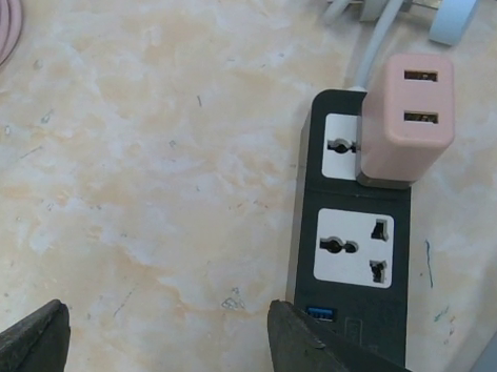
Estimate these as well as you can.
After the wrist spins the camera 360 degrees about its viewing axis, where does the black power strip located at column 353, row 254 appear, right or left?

right

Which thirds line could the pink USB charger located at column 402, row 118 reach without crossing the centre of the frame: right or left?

right

